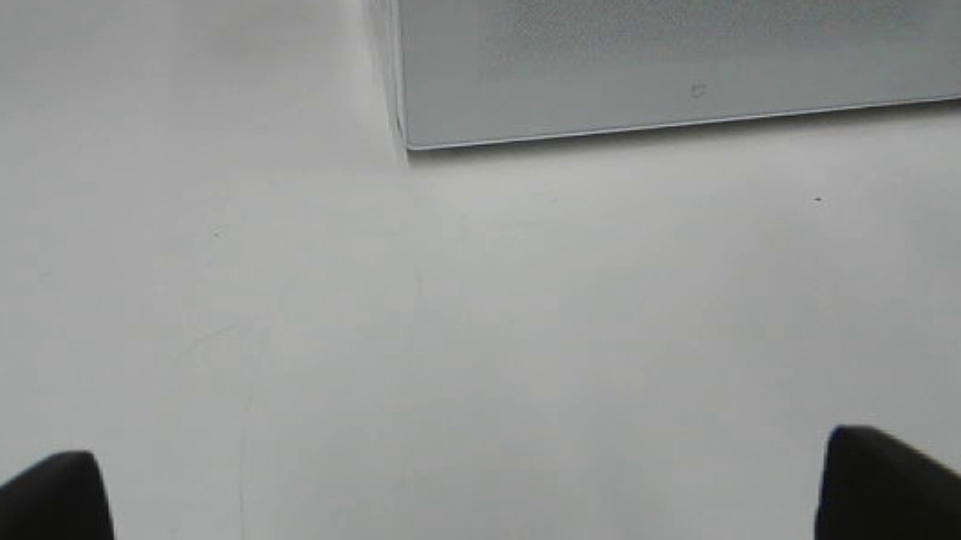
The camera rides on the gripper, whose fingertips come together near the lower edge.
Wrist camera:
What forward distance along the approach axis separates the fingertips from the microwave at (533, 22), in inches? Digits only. 15.3
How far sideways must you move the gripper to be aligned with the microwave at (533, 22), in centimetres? 4.0 right
